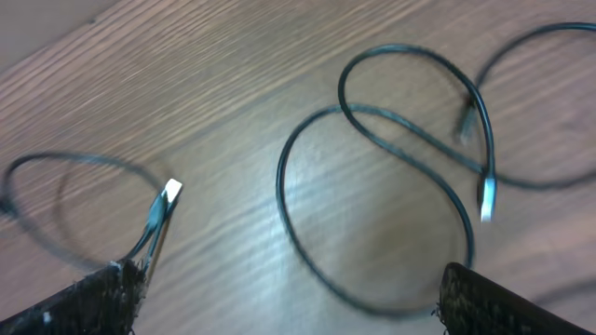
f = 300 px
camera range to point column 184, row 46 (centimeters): 29.1
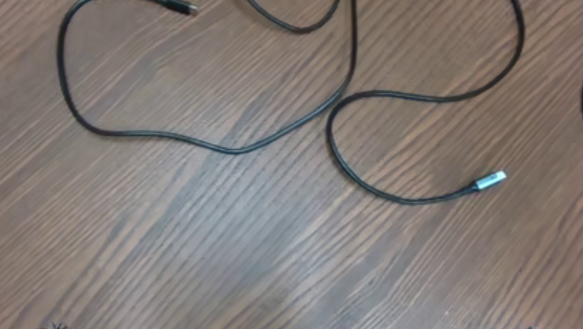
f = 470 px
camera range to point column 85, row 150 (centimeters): 41.7
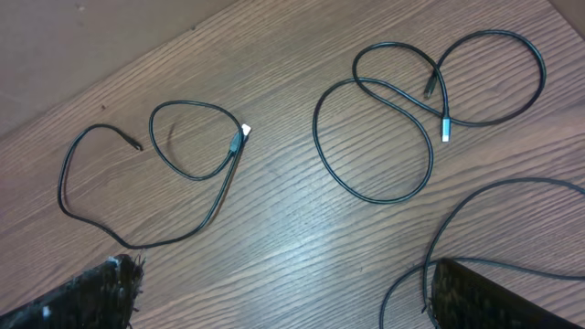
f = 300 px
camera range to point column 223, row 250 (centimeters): 39.7
